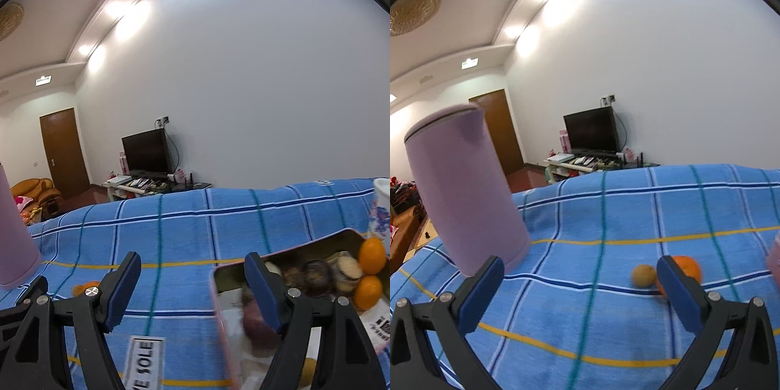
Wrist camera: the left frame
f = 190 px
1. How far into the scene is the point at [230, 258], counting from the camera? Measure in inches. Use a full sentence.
The range from the camera to the point at [230, 258] is 9.4 inches.
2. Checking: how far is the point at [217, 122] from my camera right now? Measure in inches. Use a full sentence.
The point at [217, 122] sits 53.9 inches from the camera.
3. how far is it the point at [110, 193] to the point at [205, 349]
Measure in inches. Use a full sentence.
distance from the point at [110, 193] to the point at [205, 349] is roughly 100.5 inches
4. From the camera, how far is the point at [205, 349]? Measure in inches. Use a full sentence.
The distance between the lens and the point at [205, 349] is 4.9 inches.
